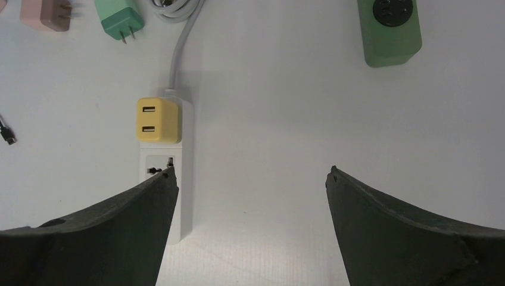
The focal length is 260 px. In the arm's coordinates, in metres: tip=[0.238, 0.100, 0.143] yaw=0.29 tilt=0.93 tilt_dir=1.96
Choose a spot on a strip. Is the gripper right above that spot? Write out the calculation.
Strip: pixel (184, 179)
Where the gripper would land: (270, 161)
Gap right in the picture ~ -0.092 m
Gap up in the picture ~ -0.018 m
Picture right, in the arm's axes = (cos(yaw), sin(yaw)) = (cos(0.29), sin(0.29)) = (0.958, 0.286)
Picture up, in the arm's axes = (-sin(yaw), cos(yaw)) = (-0.286, 0.958)
Move = gap right * picture right + gap up * picture up = -0.092 * (0.958, 0.286) + (-0.018) * (-0.286, 0.958) = (-0.083, -0.044) m
Target = tip + move = (0.238, 0.100) + (-0.083, -0.044) = (0.155, 0.056) m
Distance to move = sqrt((-0.083)**2 + (-0.044)**2) = 0.094 m
Lined up (within 0.02 m)? 0.094 >= 0.02, so no
